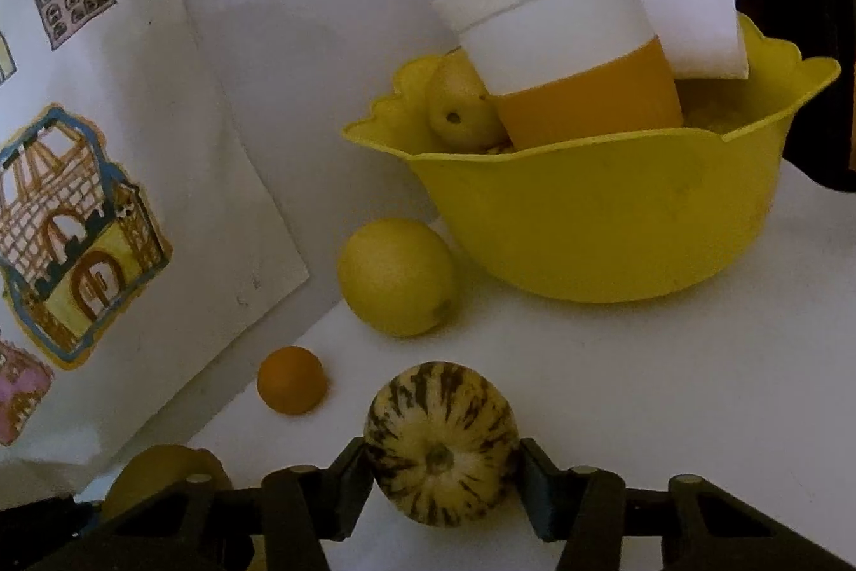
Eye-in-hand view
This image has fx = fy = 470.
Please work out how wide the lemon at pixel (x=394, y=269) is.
5.6 cm
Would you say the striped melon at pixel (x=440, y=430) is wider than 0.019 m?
yes
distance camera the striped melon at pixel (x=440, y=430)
12.0 cm
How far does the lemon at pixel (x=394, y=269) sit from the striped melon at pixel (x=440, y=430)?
11.0 cm
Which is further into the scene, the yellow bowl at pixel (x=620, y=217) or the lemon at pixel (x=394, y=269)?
the lemon
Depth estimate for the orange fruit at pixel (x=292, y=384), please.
22.0 cm
